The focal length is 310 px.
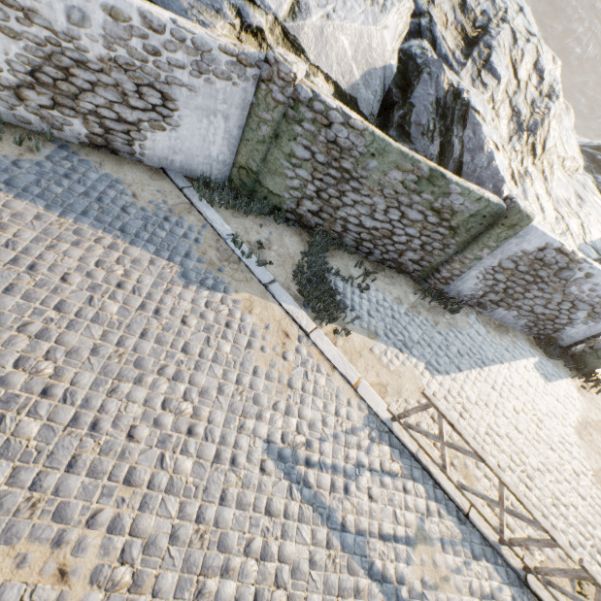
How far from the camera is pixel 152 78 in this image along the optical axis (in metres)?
6.03

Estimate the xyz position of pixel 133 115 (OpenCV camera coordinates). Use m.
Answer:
(-3.49, -3.87, 6.52)

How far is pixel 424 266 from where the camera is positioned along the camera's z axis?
913 centimetres

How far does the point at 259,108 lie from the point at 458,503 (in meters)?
8.82

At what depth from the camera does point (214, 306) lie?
6078 mm

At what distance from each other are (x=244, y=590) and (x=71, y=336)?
428 centimetres

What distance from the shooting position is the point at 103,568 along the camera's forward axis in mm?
3545

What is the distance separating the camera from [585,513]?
731 cm

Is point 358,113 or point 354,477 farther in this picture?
point 358,113

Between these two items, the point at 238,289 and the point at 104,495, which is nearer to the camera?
the point at 104,495

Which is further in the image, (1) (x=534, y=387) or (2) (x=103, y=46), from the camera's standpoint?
(1) (x=534, y=387)

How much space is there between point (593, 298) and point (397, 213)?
6.68 m

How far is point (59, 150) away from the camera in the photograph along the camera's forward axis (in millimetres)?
6544

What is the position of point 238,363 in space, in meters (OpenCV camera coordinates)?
(-1.13, 1.15, 5.64)

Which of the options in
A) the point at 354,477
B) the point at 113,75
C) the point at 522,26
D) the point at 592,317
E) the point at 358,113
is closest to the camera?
the point at 354,477

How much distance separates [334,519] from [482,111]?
1110 cm

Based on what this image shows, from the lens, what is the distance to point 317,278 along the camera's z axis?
779 cm

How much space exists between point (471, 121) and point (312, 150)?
517 cm

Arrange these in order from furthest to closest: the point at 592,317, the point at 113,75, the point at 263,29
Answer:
the point at 592,317 → the point at 263,29 → the point at 113,75

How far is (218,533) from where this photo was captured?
4168 millimetres

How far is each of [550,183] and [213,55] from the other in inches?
567

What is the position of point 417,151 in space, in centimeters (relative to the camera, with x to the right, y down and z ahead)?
(333, -424, 892)

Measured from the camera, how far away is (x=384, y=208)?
7.89 m
